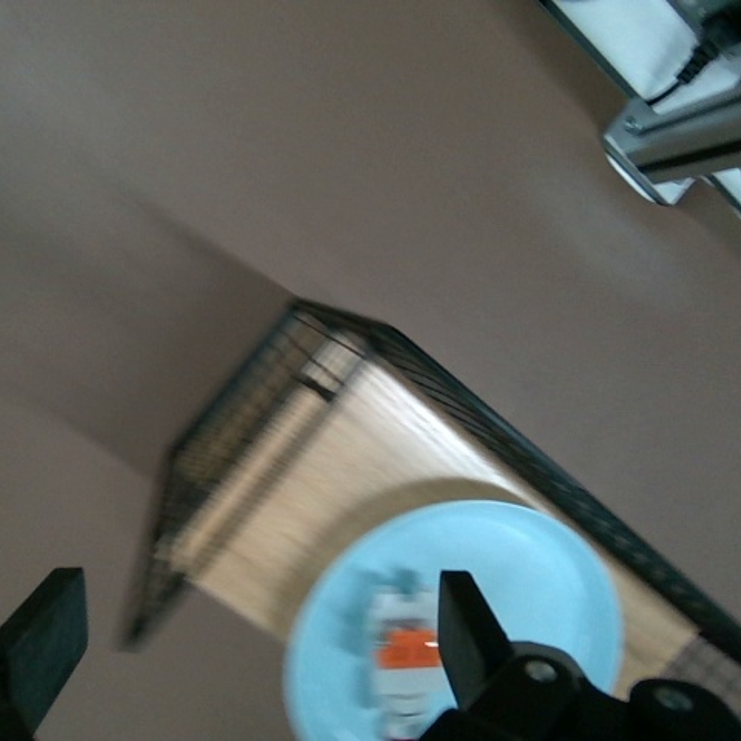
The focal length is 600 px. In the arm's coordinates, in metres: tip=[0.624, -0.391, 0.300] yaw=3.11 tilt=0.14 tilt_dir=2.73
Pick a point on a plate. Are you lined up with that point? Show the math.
Plate: at (547, 585)
Spot straight below the gripper: (242, 463)
Offset right in the image ≈ 0.159 m
Offset up in the image ≈ -0.072 m
Image right, in the arm's axes = (cos(yaw), sin(yaw)) = (cos(3.11), sin(3.11)) = (-1.000, 0.032)
Image up, in the arm's axes = (-sin(yaw), cos(yaw)) = (-0.032, -1.000)
Move = offset right × image right + offset up × image up = 0.159 × (-1.000, 0.032) + (-0.072) × (-0.032, -1.000) = (-0.157, 0.077) m
Target = tip + move = (0.624, -0.391) + (-0.157, 0.077) = (0.467, -0.314) m
Distance to move = √((-0.157)² + 0.077²) = 0.175 m
Lined up (within 0.02 m)? 0.175 ≥ 0.02, so no
